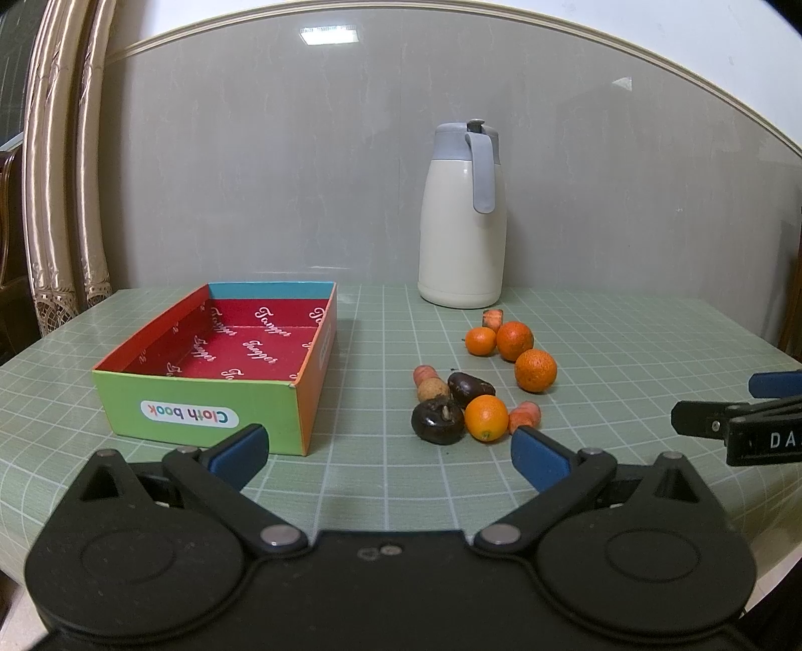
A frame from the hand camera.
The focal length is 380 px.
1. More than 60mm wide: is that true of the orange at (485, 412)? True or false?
False
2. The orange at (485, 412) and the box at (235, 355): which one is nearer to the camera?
Closer: the orange
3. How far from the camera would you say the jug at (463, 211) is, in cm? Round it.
That's 47cm.
